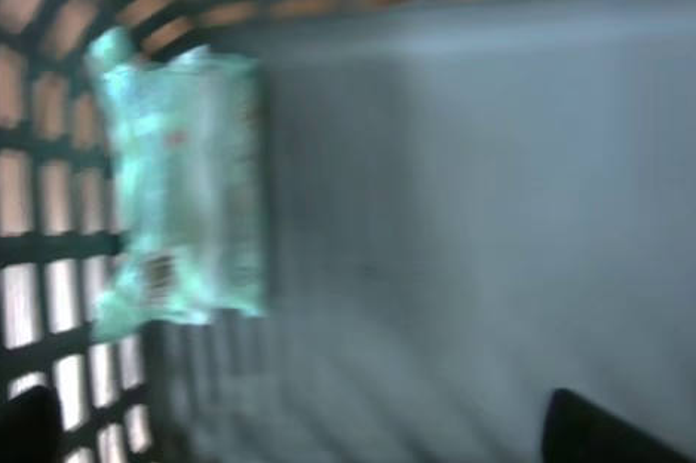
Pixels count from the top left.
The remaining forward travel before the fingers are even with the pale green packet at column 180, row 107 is 13.1cm.
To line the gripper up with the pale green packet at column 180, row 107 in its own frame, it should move 4.7cm left and 3.6cm up.
